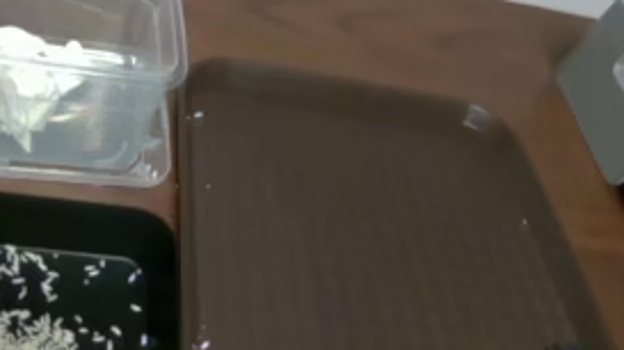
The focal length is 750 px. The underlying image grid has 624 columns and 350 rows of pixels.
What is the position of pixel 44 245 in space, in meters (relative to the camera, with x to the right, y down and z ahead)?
(-0.166, 0.044, 0.444)

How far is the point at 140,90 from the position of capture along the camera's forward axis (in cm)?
43.9

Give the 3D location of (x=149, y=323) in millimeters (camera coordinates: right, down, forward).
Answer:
(-98, 89, 441)

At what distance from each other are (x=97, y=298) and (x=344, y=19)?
40.3 cm

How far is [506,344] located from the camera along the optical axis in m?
0.54

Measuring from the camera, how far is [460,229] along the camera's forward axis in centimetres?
59.4

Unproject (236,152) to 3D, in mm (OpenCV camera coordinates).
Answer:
(-59, -18, 560)

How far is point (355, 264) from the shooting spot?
1.749 feet

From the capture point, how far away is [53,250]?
446 mm

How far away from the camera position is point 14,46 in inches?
19.10

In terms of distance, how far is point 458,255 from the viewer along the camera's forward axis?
57.4 centimetres

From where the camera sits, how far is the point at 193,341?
44.5 centimetres

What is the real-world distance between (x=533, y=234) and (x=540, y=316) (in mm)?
77

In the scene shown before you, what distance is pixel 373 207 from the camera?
57.7 cm

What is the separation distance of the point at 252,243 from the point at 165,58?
0.458ft

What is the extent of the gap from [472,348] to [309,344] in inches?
4.54

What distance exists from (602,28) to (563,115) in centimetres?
8.9
